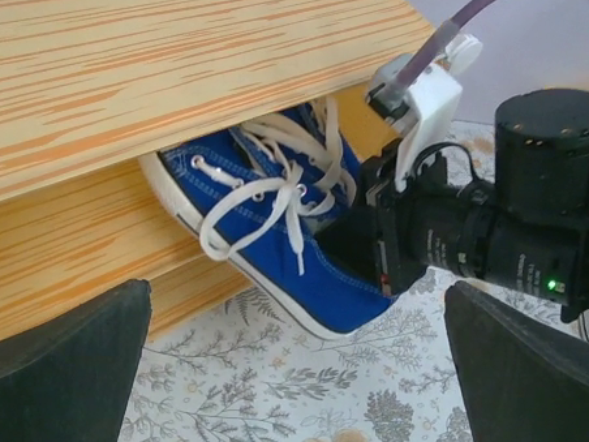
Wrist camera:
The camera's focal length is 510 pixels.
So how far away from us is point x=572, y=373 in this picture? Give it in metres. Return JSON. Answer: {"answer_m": 0.076}
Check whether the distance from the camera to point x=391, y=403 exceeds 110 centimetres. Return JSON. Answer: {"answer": false}
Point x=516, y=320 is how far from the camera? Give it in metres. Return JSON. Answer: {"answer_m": 0.105}
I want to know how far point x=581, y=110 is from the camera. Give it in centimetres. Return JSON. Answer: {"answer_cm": 23.9}
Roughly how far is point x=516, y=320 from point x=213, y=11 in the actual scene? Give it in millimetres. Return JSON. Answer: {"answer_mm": 315}
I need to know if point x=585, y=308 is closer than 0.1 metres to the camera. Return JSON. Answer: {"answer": false}
